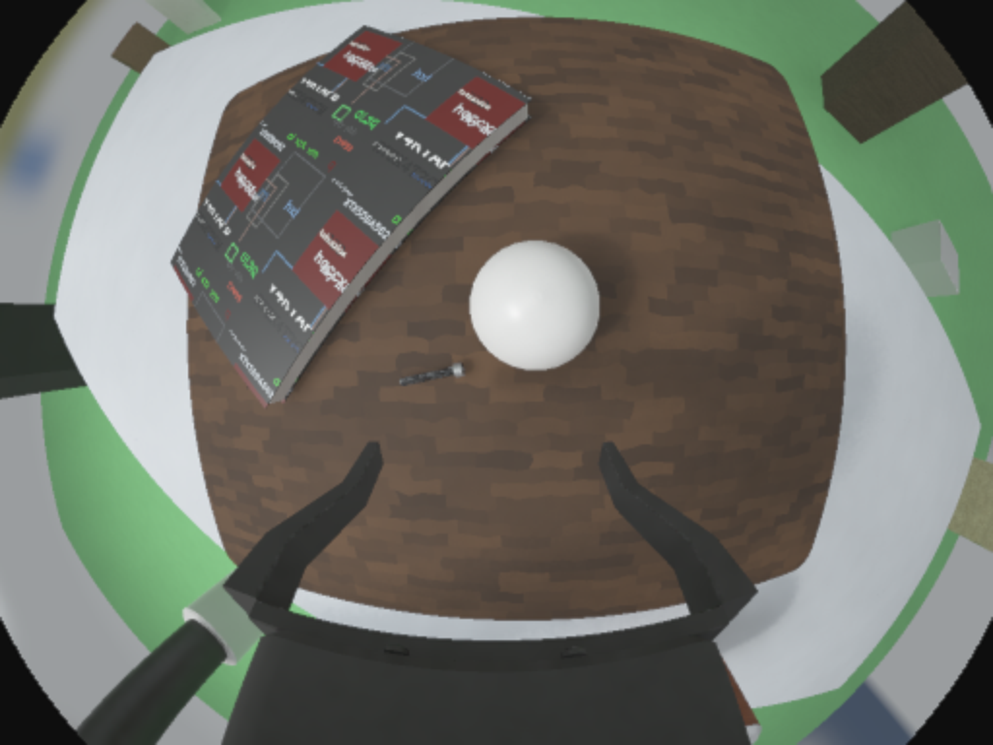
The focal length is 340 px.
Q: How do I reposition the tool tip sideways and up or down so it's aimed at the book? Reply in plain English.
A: To point right at the book, I need to shift 89 mm left and 104 mm up.
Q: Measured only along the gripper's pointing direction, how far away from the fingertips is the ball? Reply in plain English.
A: To be level with the ball, the gripper must still advance 18 mm.
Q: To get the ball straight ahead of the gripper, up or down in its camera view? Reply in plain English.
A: In my own camera frame, to point at the ball I have to go up.
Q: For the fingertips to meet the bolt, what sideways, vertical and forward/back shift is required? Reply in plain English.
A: For the tool tip to get to the bolt, move it 31 mm left, 6 mm up and 59 mm forward.
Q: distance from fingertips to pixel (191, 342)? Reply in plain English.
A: The straight-line distance between the gripper tips and pixel (191, 342) is 257 mm.
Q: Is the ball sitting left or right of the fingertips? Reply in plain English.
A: The ball is positioned to the gripper's right.
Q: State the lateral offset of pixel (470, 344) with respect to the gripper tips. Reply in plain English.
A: Measured left/right from the fingertips, pixel (470, 344) sits 11 mm left.
